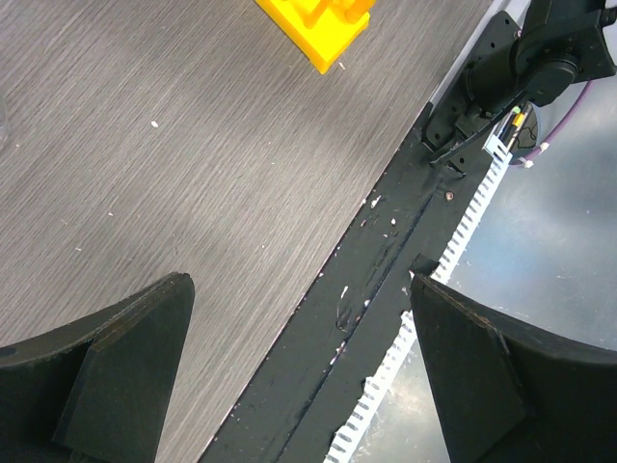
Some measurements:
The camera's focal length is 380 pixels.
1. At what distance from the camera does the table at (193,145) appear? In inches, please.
12.5 inches.
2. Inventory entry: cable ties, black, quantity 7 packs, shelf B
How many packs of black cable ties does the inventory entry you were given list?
The entry lists 7 packs of black cable ties.
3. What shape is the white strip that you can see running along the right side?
Long and narrow, with comb-like slots
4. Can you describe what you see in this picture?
Two dark gripper fingers reach in from the bottom over a wood-grain surface with a yellow object at the top, beside a black strip, a white slotted strip and a black mechanical part at the upper right.
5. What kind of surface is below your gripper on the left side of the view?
It is a grey-brown surface with a streaky wood-grain look, scattered with small pale bits.
